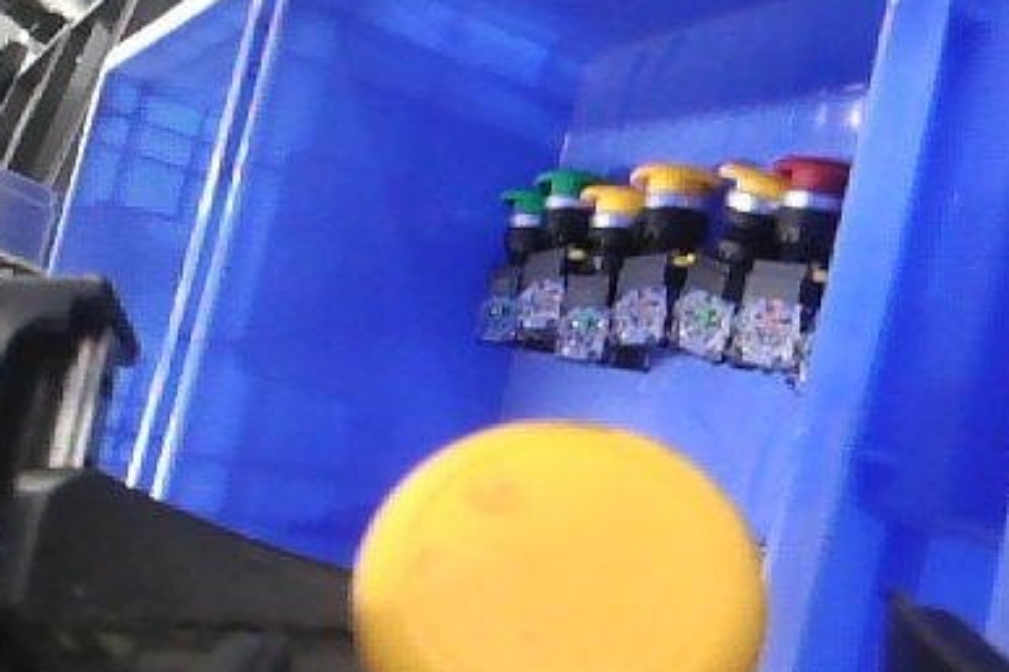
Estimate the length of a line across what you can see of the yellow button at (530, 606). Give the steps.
True span ≈ 3.2 cm
Edges: (356, 606), (761, 606)
Apparent span = 761 - 356 = 405 px
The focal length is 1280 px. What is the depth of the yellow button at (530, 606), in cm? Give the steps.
Depth = focal length · true span / apparent span = 1280 · 3.2 / 405 = 10.1 cm
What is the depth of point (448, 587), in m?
0.101
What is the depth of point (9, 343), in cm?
18.7
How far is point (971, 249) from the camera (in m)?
0.233
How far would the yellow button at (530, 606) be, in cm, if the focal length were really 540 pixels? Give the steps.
Depth = focal length · true span / apparent span = 540 · 3.2 / 405 = 4.3 cm
